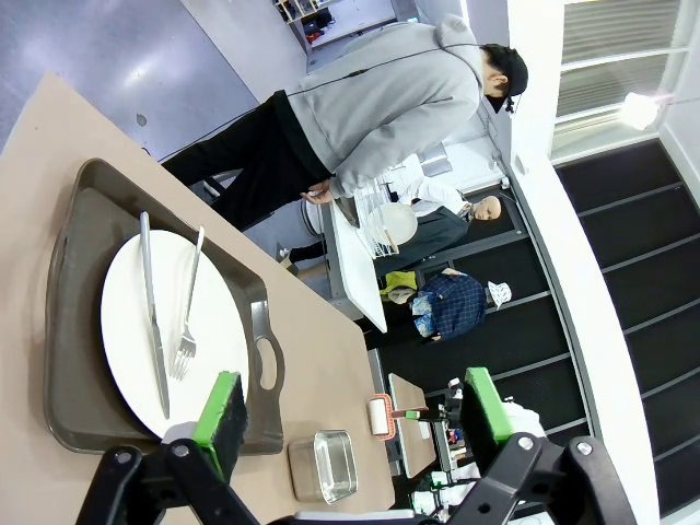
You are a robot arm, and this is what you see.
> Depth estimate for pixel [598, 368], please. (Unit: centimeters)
Around 314.9 cm.
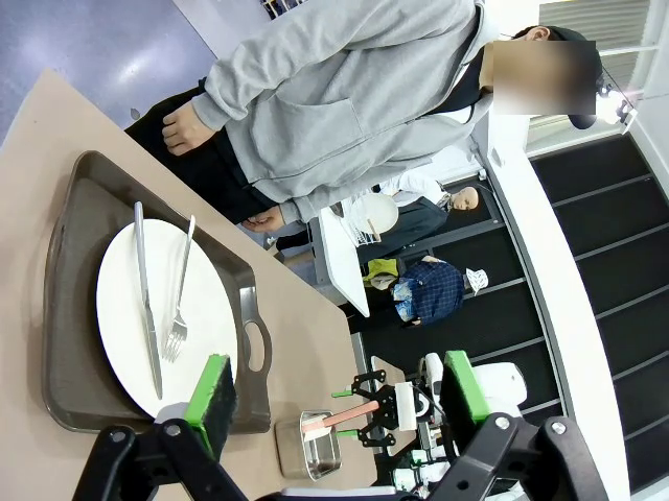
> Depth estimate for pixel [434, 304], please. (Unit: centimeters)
Around 315.0 cm.
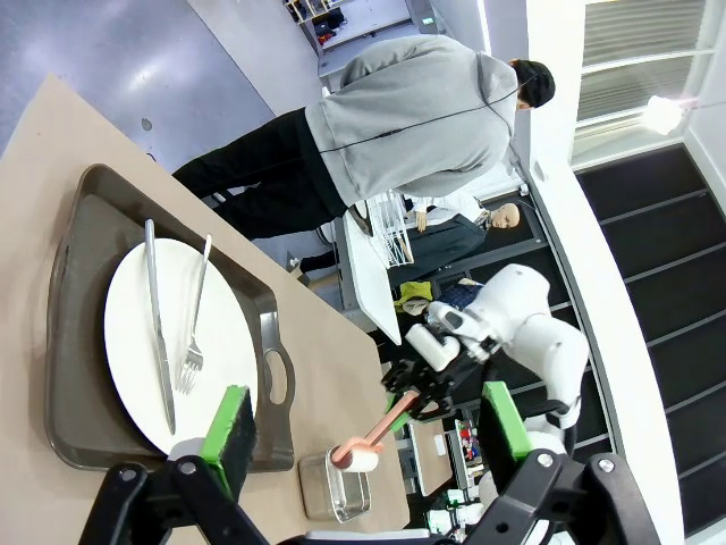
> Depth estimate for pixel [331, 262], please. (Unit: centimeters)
Around 335.9 cm.
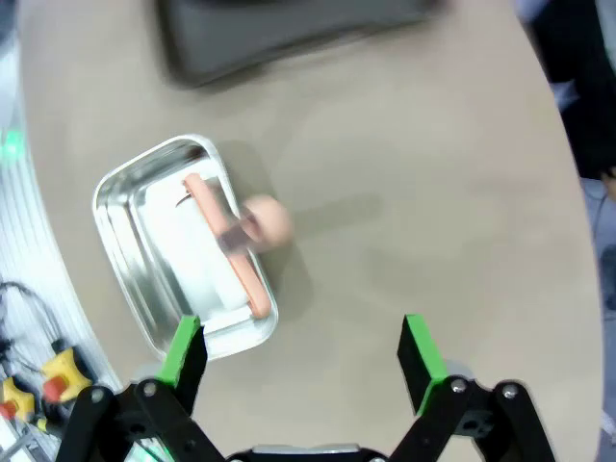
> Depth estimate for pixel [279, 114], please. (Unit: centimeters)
Around 31.8 cm.
